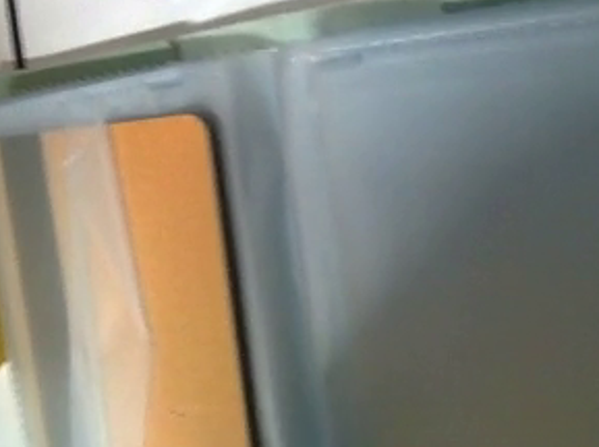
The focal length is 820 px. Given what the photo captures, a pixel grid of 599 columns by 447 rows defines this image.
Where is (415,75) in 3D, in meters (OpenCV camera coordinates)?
(0.011, -0.015, 0.082)

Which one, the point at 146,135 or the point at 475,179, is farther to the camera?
the point at 146,135

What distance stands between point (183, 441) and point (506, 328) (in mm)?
52

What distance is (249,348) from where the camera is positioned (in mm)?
101

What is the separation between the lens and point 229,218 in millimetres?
99

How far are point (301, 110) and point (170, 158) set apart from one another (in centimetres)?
2.1

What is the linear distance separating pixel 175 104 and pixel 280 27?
1.7 centimetres

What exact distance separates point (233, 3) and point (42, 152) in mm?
42

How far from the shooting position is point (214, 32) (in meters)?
0.105

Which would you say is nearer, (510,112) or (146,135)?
(510,112)

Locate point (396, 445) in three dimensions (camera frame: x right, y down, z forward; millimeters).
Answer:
(11, 25, 92)

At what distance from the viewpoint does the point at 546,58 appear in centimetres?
7.2

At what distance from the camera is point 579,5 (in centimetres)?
7.0

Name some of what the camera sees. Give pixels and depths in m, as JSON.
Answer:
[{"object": "seated tan card", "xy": [160, 303], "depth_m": 0.110}]

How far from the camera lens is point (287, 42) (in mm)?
95

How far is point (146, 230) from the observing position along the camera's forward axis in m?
0.110

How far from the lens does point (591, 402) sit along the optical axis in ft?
0.248

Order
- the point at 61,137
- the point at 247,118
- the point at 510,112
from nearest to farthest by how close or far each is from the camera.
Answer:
the point at 510,112 → the point at 247,118 → the point at 61,137
